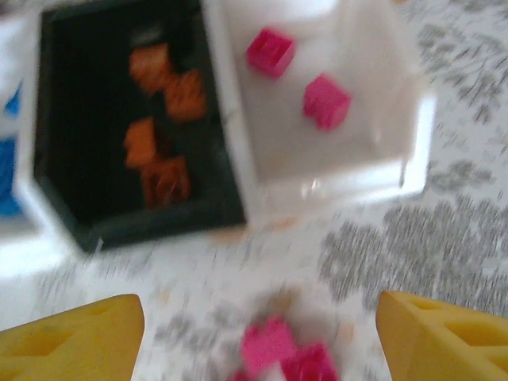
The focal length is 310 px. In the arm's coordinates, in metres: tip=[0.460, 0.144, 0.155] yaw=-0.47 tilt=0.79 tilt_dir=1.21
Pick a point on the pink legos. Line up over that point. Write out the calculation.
Pink legos: at (274, 353)
Going straight down, the gripper lands at: (279, 304)
Offset right in the image ≈ -0.003 m
Offset up in the image ≈ -0.027 m
Image right, in the arm's axes = (cos(yaw), sin(yaw)) = (cos(-0.47), sin(-0.47)) = (0.892, -0.453)
Image up, in the arm's axes = (-sin(yaw), cos(yaw)) = (0.453, 0.892)
Move = offset right × image right + offset up × image up = -0.003 × (0.892, -0.453) + (-0.027) × (0.453, 0.892) = (-0.015, -0.023) m
Target = tip + move = (0.460, 0.144) + (-0.015, -0.023) = (0.445, 0.121) m
Distance to move = √((-0.015)² + (-0.023)²) = 0.027 m
Lined up already (within 0.02 m)? 0.027 ≥ 0.02, so no
